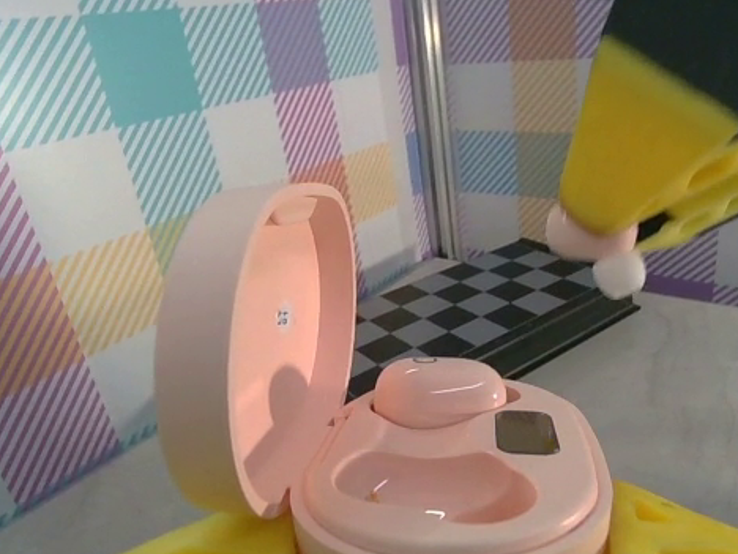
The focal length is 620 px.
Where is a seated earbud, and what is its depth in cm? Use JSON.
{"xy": [421, 393], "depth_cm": 8.7}
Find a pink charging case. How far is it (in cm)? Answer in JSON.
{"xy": [453, 539], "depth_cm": 6.0}
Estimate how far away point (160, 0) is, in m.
0.534
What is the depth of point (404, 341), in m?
0.573
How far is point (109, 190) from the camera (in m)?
0.520
